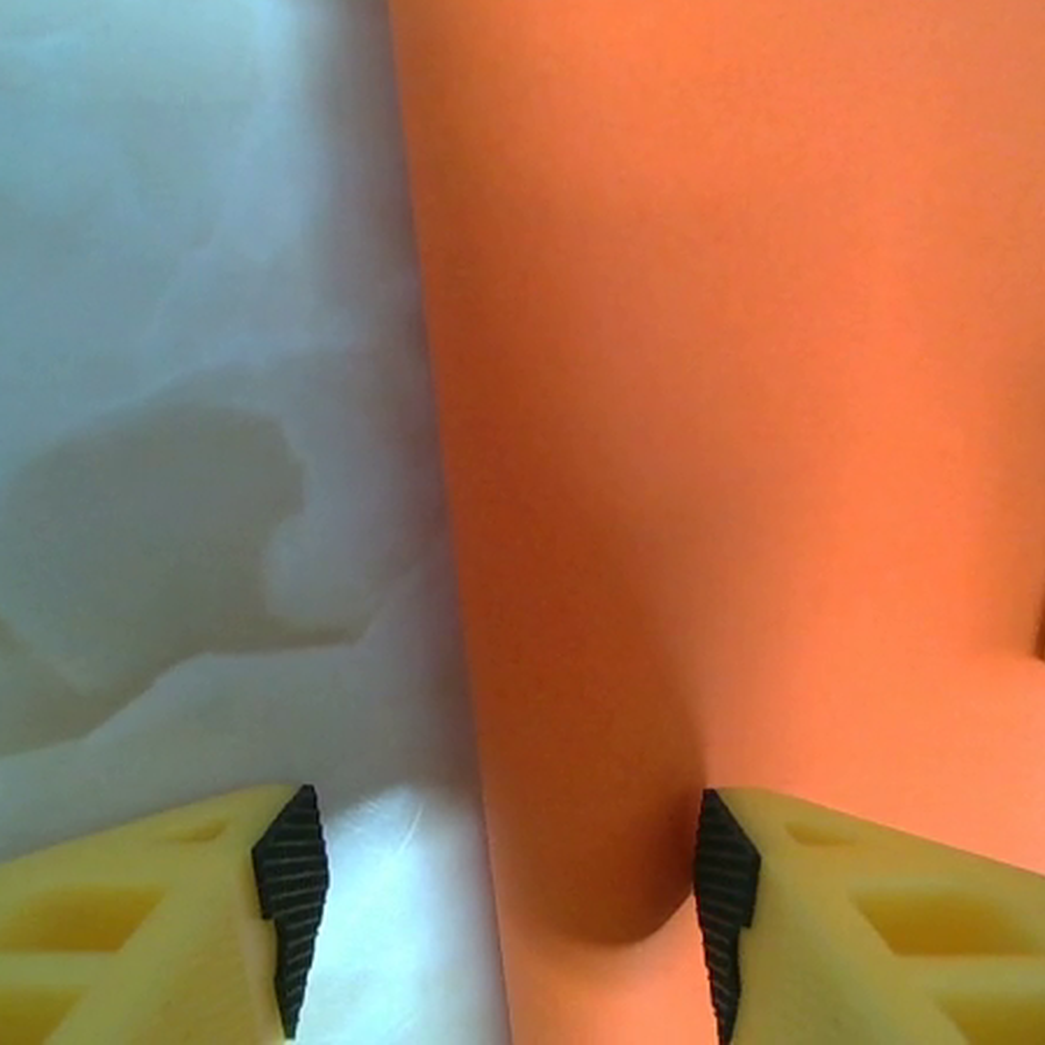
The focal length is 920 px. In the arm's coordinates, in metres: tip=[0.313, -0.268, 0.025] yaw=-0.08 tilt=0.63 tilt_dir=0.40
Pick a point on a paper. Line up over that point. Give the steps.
Paper: pixel (771, 347)
Spot straight below the gripper: (463, 793)
Error right in the picture ≈ 0.036 m
Error up in the picture ≈ 0.048 m
Picture right, in the arm's axes = (cos(yaw), sin(yaw)) = (cos(-0.08), sin(-0.08)) = (0.997, -0.080)
Picture up, in the arm's axes = (-sin(yaw), cos(yaw)) = (0.080, 0.997)
Move = error right · picture right + error up · picture up = 0.036 · (0.997, -0.080) + 0.048 · (0.080, 0.997) = (0.040, 0.045) m
New position = tip + move = (0.313, -0.268) + (0.040, 0.045) = (0.353, -0.223) m
Length of the move = √(0.040² + 0.045²) = 0.060 m
Already lined up (within 0.02 m)? 0.060 ≥ 0.02, so no
